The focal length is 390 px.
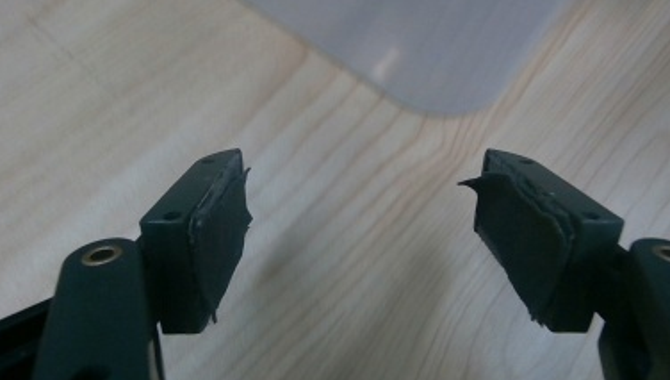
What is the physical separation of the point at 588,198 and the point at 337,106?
0.088m

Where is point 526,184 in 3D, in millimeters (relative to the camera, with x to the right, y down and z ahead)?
(42, -1, 84)

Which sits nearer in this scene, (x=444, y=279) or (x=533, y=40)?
(x=444, y=279)

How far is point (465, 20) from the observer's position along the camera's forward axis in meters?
0.158

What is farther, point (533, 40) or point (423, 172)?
point (533, 40)

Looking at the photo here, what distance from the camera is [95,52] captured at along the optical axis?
5.95 inches

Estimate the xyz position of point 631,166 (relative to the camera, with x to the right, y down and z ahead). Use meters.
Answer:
(0.101, -0.008, 0.131)

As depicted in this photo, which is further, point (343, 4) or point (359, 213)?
point (343, 4)

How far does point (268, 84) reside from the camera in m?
0.145

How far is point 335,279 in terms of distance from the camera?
0.380ft

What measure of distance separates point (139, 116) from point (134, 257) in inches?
3.47

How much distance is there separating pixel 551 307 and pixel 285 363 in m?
0.069

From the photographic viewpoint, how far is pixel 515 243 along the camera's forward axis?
0.284ft

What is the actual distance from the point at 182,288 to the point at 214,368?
4.5cm

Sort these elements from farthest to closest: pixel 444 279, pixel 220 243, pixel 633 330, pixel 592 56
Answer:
pixel 592 56
pixel 444 279
pixel 220 243
pixel 633 330

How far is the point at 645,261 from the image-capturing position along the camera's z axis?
0.064m

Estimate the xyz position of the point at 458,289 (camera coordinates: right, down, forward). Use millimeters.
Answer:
(37, 29, 115)

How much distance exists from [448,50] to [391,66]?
2.5 cm

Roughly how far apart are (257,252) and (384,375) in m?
0.050

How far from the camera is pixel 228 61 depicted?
14.9 cm

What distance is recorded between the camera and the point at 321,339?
0.109 m

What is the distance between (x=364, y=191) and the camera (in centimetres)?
12.7

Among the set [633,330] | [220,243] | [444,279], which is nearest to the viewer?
[633,330]
